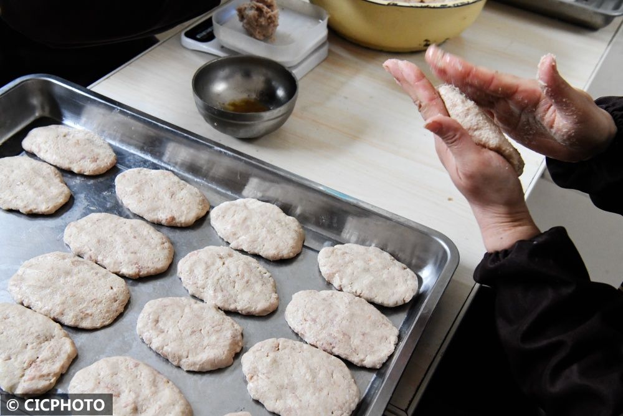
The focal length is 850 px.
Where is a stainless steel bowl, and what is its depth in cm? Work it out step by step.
Position in the image: (245, 88)
Edges: (192, 90), (296, 98)
Span in the image = sqrt((296 - 192)^2 + (98 - 90)^2) = 104 px
Physical span: about 11.4 cm
Distance = focal length * physical span / span in the image = 850 * 11.4 / 104 = 93.2 cm
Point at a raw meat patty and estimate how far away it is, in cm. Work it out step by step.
Position in the image: (70, 290)
Edges: (11, 277), (126, 302)
Span in the image = sqrt((126 - 11)^2 + (302 - 277)^2) = 118 px
Physical span: about 10.3 cm
Distance = focal length * physical span / span in the image = 850 * 10.3 / 118 = 74.2 cm
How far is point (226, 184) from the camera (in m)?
0.86
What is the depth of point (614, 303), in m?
0.68
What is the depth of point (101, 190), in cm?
85.1
